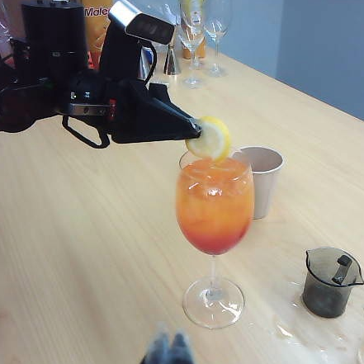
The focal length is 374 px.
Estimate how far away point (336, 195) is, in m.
0.625
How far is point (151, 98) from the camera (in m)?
0.366
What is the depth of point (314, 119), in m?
0.847
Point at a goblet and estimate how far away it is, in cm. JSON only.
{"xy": [214, 214], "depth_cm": 33.0}
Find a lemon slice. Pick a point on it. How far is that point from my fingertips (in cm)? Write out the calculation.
Where the fingertips would meet: at (172, 340), depth ≈ 9.6 cm
Lemon slice: at (210, 137), depth ≈ 35.0 cm
Forward = object depth − fingertip depth = 35.0 − 9.6 = 25.4 cm
Right of the fingertips ≈ 1.3 cm
Down from the fingertips ≈ -9.0 cm
Total distance = √(forward² + right² + down²) = √(25.4² + 1.3² + (-9.0)²) = 27.0 cm
